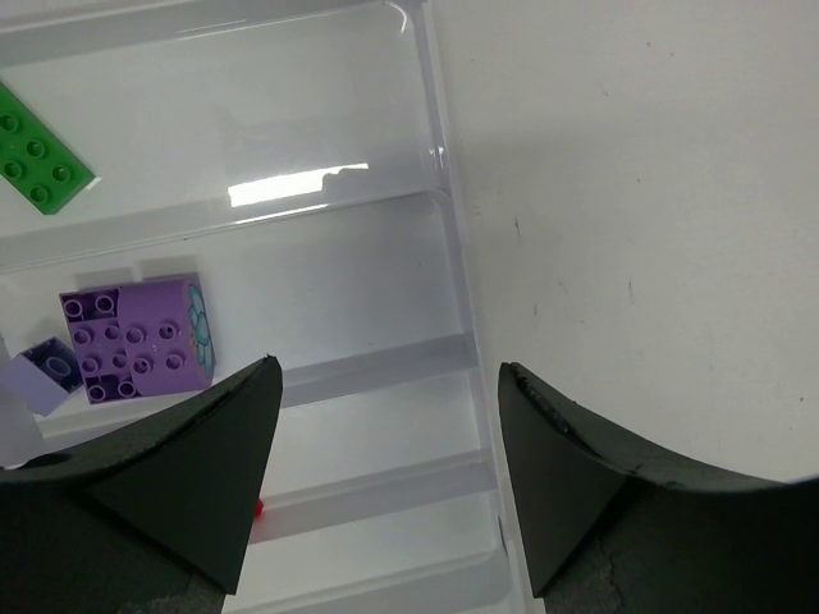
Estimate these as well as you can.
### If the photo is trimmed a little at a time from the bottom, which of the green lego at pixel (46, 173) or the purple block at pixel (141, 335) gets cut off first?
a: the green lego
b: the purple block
b

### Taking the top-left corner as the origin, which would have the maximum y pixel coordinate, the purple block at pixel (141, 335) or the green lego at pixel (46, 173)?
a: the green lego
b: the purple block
b

